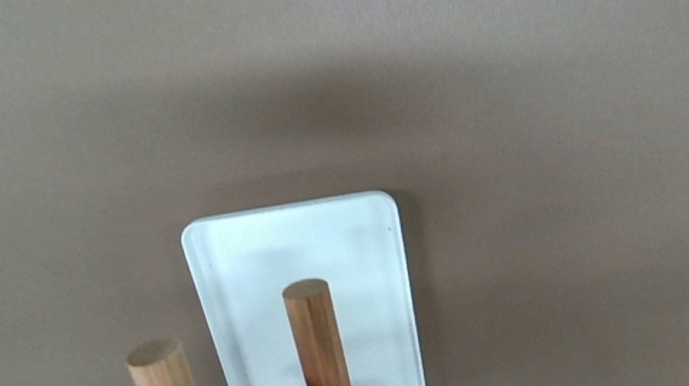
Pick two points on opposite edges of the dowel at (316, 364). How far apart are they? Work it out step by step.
Physical size ~ 1.4 cm
Opposite edges: (301, 368), (344, 357)
Size in pixels = sqrt((344 - 301)**2 + (368 - 357)**2) = 44 px
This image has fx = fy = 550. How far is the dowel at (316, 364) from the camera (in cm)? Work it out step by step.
Depth = focal length * physical size / size in pixels = 550 * 1.4 / 44 = 17.5 cm
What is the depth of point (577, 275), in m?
0.274
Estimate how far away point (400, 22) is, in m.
0.231
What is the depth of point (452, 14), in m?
0.229
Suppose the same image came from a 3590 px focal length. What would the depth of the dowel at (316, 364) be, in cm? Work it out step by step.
Depth = focal length * physical size / size in pixels = 3590 * 1.4 / 44 = 114.2 cm
